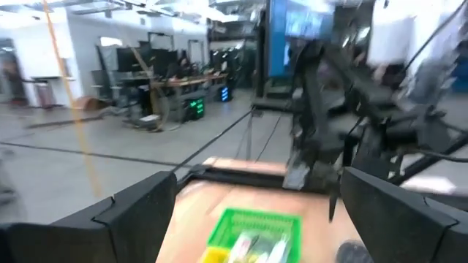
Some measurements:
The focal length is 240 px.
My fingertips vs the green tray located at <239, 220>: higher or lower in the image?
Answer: higher
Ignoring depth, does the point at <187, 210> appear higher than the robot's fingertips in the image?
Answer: no
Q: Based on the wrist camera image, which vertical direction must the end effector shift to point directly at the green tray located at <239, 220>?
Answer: down
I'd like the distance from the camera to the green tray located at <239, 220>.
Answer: about 48.4 centimeters
